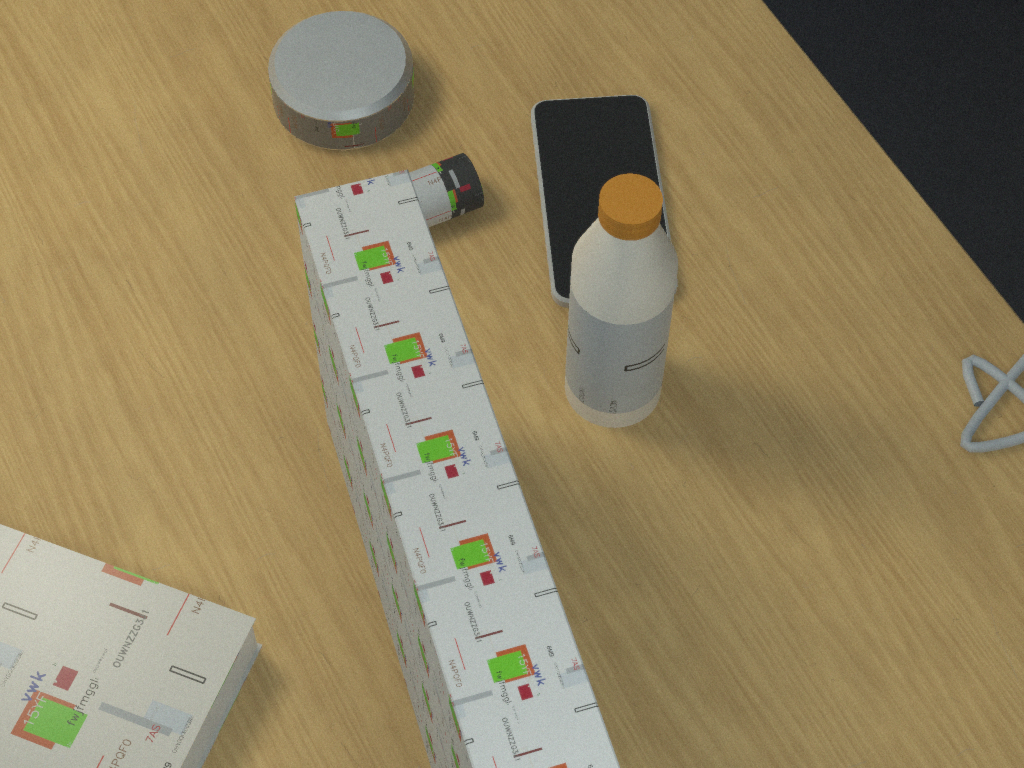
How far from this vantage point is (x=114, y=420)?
1033mm

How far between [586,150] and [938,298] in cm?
22.0

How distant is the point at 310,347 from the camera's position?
105.9 cm

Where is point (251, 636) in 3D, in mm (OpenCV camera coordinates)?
(-129, 125, 947)

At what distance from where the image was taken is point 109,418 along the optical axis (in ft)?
3.393

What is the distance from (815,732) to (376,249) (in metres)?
0.325

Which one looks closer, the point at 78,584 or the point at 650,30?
the point at 78,584

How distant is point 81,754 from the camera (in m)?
0.900

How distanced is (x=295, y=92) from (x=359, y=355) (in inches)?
13.25

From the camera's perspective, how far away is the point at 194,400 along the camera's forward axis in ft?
3.414

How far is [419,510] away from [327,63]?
1.391 feet

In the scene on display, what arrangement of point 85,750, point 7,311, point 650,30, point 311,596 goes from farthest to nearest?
point 650,30
point 7,311
point 311,596
point 85,750

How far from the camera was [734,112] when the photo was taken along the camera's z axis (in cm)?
115.0

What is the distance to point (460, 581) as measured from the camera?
2.501 feet

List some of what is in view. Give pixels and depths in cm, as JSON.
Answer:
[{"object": "bottle", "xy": [620, 306], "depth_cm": 93.5}]

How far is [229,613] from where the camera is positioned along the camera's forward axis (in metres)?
0.938

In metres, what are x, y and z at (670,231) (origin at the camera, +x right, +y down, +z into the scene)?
(0.091, -0.088, 1.103)

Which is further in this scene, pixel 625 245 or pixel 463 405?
pixel 625 245
